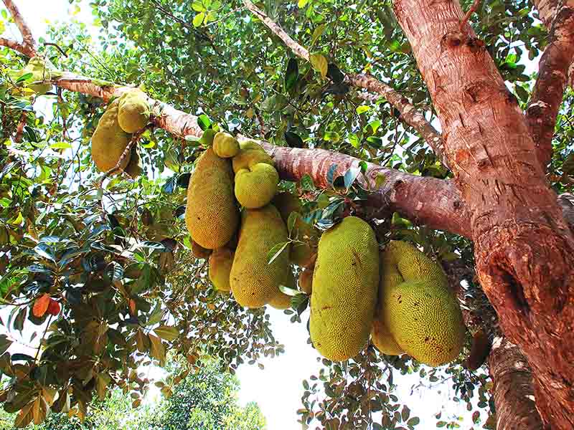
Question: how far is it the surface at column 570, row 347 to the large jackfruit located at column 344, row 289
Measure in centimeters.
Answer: approx. 73.5 cm

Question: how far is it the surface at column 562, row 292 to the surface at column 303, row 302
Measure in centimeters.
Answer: approx. 99.1 cm

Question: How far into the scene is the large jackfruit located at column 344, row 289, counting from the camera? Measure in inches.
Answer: approx. 80.4 in

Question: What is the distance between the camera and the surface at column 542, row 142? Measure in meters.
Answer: approx. 2.071 m

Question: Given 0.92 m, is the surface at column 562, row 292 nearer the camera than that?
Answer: no

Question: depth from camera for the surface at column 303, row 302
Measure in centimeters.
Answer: approx. 229.5 cm

